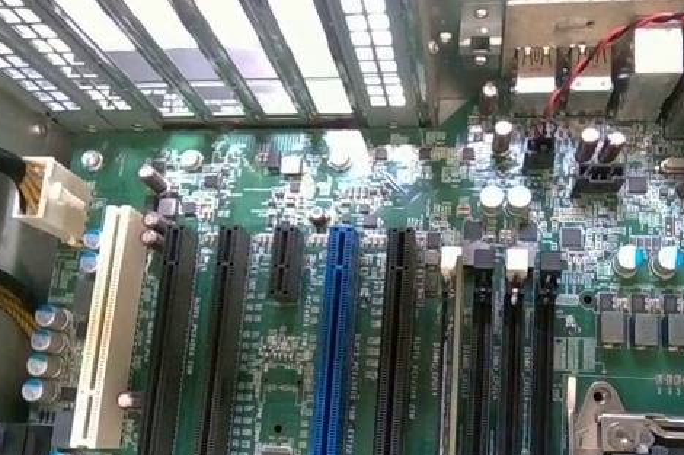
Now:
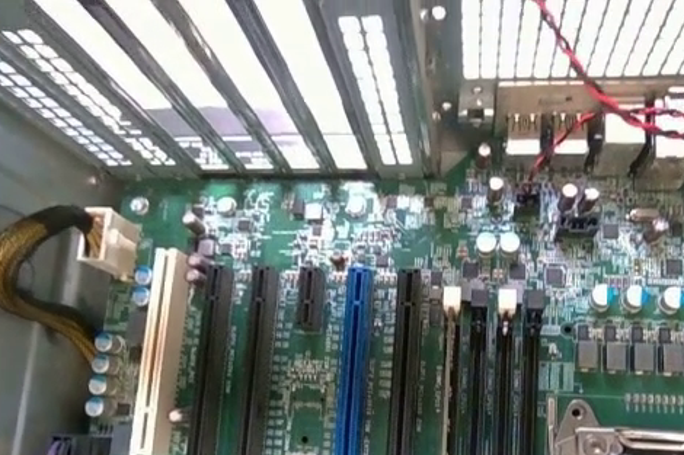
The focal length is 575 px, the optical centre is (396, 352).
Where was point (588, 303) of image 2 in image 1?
[612, 267]
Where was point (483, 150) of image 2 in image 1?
[489, 90]
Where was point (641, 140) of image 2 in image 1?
[677, 69]
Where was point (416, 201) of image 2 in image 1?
[410, 152]
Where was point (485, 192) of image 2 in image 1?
[490, 141]
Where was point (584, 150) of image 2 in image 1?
[607, 87]
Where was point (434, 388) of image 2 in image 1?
[430, 369]
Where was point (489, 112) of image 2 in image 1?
[496, 41]
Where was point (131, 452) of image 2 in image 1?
[72, 443]
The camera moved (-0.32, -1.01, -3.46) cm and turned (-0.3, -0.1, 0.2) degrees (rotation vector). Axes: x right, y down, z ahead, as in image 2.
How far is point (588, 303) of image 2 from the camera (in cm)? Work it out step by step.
In image 1: (612, 267)
Lens distortion: small
Without the rotation = (612, 267) rotated by (0.3, 0.1, -0.2) degrees = (613, 263)
Disparity in y = 263 - 303 = -40 px
Pixels from centre = 263 - 352 = -89 px
Depth = (focal length * move down - pixels from centre * move ahead) / disparity = (575 * (-1.01) - (-89) * (-3.46)) / (-40) = (-580.75 - 307.94) / (-40) = -888.69 / (-40) = 22.2 cm
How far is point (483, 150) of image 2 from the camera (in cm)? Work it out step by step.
In image 1: (489, 90)
Lens distortion: small
Without the rotation = (489, 90) rotated by (0.3, 0.1, -0.2) degrees = (489, 86)
Disparity in y = 86 - 150 = -64 px
Pixels from centre = 86 - 352 = -266 px
Depth = (focal length * move down - pixels from centre * move ahead) / disparity = (575 * (-1.01) - (-266) * (-3.46)) / (-64) = (-580.75 - 920.36) / (-64) = -1501.11 / (-64) = 23.5 cm
